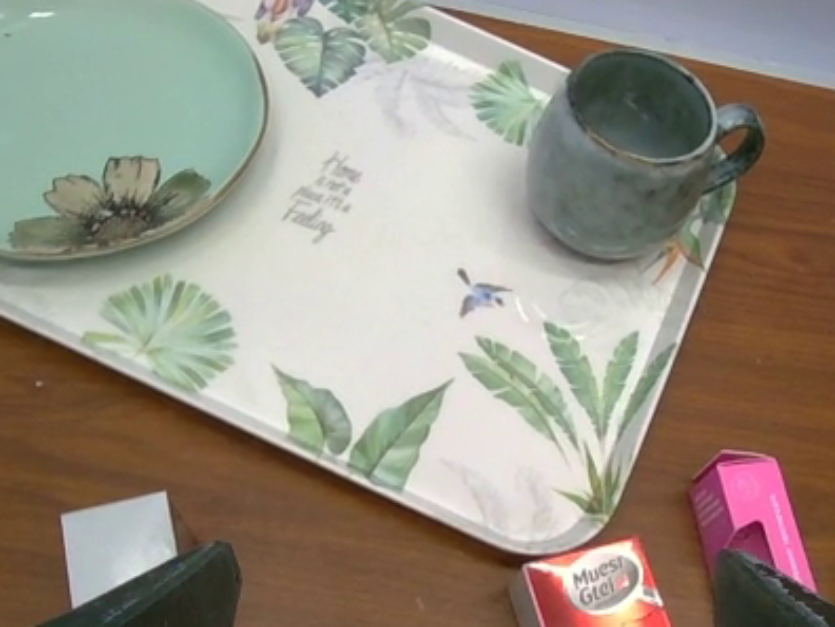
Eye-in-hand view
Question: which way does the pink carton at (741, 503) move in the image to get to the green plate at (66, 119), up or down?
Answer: up

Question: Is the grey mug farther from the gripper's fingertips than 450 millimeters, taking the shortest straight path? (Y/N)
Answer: N.

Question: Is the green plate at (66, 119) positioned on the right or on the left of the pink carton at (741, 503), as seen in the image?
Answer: left

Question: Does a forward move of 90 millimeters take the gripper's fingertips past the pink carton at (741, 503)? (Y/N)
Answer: N.

